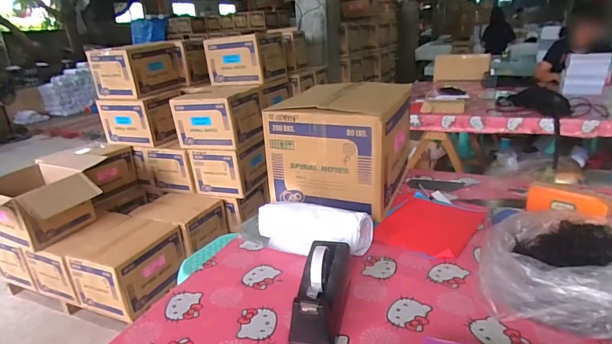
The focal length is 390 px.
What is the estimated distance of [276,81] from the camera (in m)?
2.84

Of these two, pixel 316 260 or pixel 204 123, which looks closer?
pixel 316 260

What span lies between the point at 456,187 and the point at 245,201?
1.57m

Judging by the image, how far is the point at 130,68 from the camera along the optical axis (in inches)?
103.70

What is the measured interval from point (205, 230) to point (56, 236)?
0.79 m

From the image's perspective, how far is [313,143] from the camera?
1.03 metres

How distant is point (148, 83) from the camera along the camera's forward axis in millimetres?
2705

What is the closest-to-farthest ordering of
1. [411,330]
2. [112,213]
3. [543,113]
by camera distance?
[411,330] → [543,113] → [112,213]

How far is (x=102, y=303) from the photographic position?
1.99m

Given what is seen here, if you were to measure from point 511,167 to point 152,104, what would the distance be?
2.35m

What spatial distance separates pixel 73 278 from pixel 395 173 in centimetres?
174.0

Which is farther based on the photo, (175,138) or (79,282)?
(175,138)

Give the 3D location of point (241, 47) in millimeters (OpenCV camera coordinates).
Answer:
(-446, -856, 2679)

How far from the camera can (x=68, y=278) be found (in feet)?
6.56

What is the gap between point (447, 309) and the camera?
0.72 m

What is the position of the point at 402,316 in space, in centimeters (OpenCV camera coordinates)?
(17.7, 26.4, 71.3)

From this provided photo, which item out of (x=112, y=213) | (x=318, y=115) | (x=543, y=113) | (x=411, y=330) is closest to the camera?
(x=411, y=330)

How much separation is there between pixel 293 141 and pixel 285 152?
0.131 feet

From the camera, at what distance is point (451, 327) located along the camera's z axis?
2.226 feet

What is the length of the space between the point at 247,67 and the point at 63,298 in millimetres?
1770

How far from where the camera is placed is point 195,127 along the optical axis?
8.113ft

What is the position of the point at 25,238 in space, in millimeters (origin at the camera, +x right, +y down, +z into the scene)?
(-1458, 347, 2024)

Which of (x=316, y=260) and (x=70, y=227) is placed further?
(x=70, y=227)
